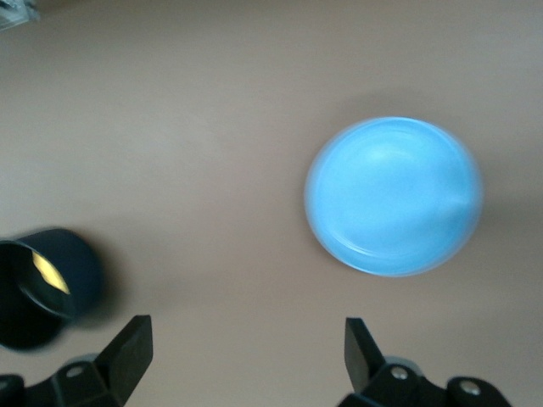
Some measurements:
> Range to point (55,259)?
43.7 cm.
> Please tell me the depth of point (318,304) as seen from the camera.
47.2 cm.
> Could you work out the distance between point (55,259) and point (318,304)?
36.6 cm.
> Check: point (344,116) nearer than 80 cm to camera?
Yes.
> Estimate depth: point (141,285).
51.2 cm.
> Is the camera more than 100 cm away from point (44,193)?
No.
